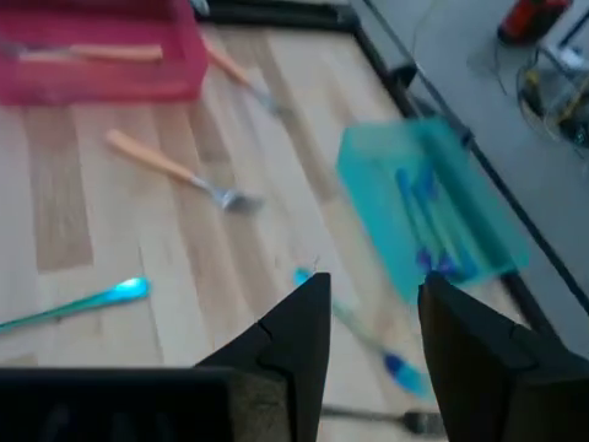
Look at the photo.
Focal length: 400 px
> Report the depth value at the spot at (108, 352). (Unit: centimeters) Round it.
Maybe 38 cm.
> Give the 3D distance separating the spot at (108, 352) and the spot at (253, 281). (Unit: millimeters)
154 mm or so.
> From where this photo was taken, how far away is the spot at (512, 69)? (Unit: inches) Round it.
Roughly 108 in from the viewpoint.
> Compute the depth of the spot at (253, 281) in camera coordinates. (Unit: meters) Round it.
Its depth is about 0.46 m.
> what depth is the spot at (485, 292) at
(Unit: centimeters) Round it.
Approximately 51 cm.
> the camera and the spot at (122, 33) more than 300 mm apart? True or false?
true
